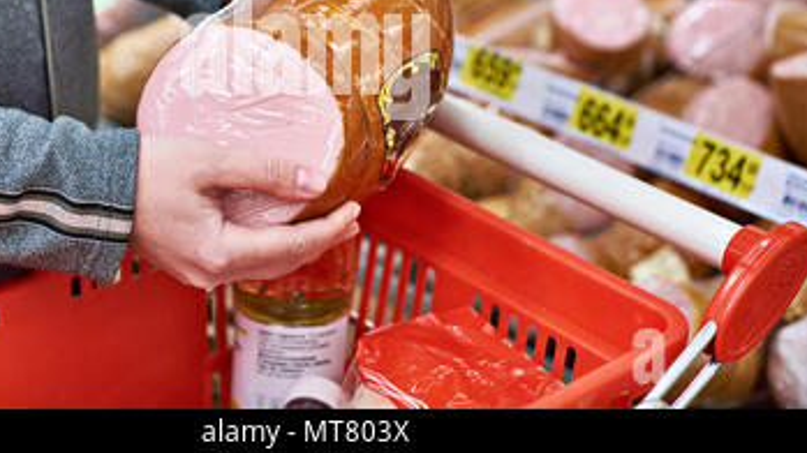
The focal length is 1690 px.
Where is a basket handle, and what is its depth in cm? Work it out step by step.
Location: (655, 216)
Edges: (442, 105), (789, 299)
Size in pixels = sqrt((789 - 442)**2 + (299 - 105)**2) = 398 px
True size ~ 24.2 cm
Depth = focal length * true size / size in pixels = 1690 * 24.2 / 398 = 102.8 cm
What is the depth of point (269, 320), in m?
1.179
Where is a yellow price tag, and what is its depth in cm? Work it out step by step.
Location: (722, 165)
Edges: (690, 151), (754, 181)
Size in pixels = sqrt((754 - 690)**2 + (181 - 151)**2) = 71 px
True size ~ 5.5 cm
Depth = focal length * true size / size in pixels = 1690 * 5.5 / 71 = 130.9 cm
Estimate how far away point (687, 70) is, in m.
1.681
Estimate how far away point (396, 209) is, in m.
1.178
